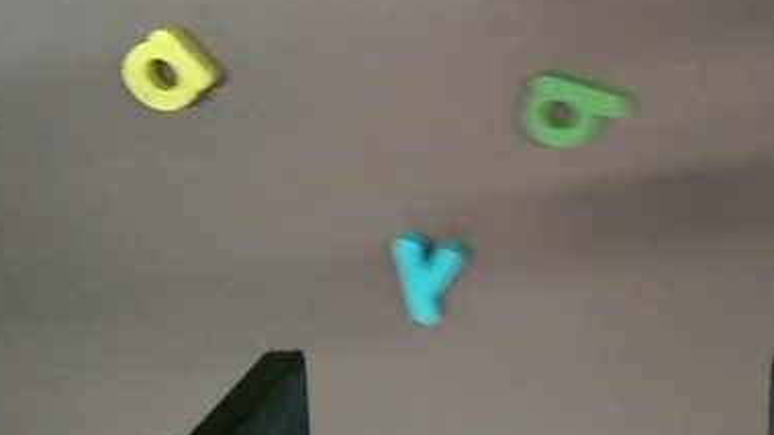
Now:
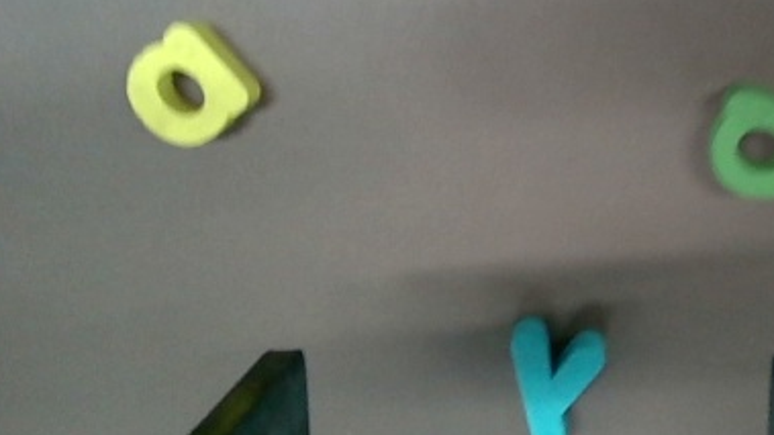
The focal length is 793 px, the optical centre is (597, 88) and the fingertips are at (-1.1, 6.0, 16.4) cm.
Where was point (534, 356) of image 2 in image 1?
[411, 256]
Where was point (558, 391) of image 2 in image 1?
[429, 280]
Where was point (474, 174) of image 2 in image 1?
[367, 132]
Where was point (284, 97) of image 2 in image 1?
[235, 77]
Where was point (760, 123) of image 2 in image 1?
[560, 98]
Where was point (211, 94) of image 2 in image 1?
[183, 77]
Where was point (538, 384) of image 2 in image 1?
[415, 275]
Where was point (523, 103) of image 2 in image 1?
[401, 82]
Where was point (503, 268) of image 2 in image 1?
[389, 197]
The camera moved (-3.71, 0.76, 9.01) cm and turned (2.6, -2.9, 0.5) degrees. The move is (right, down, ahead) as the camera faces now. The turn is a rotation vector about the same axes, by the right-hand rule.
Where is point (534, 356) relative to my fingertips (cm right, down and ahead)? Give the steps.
In image 1: (411, 256)
Lens distortion: small
Corrected for the turn = (411, 256) rotated by (-2.6, 2.9, -0.5) degrees = (453, 293)
Disparity in x = 453 - 534 = -81 px
Pixels from centre = 453 - 597 = -144 px
Depth = (focal length * move right - pixels from centre * move ahead) / disparity = (793 * (-3.71) - (-144) * 9.01) / (-81) = (-2942.03 - (-1297.44)) / (-81) = -1644.59 / (-81) = 20.3 cm
Right of the camera = (x - centre x) * depth / focal length = (534 - 597) * 20.3 / 793 = -1.6 cm
Down from the camera = (y - centre y) * depth / focal length = (356 - 88) * 20.3 / 793 = 6.9 cm
Offset = (right, down, depth) - fingertips = (-1.6, 6.9, 20.3) - (-1.1, 6.0, 16.4) = (-0.5, 0.9, 3.9) cm
If I closed now, would that point be between the fingertips? no
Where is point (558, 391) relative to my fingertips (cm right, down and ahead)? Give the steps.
In image 1: (429, 280)
Lens distortion: small
Corrected for the turn = (429, 280) rotated by (-2.6, 2.9, -0.5) degrees = (471, 318)
Disparity in x = 471 - 558 = -87 px
Pixels from centre = 471 - 597 = -126 px
Depth = (focal length * move right - pixels from centre * move ahead) / disparity = (793 * (-3.71) - (-126) * 9.01) / (-87) = (-2942.03 - (-1135.26)) / (-87) = -1806.77 / (-87) = 20.8 cm
Right of the camera = (x - centre x) * depth / focal length = (558 - 597) * 20.8 / 793 = -1.0 cm
Down from the camera = (y - centre y) * depth / focal length = (391 - 88) * 20.8 / 793 = 7.9 cm
Offset = (right, down, depth) - fingertips = (-1.0, 7.9, 20.8) - (-1.1, 6.0, 16.4) = (0.1, 1.9, 4.4) cm
If I closed now, would that point be between the fingertips? no
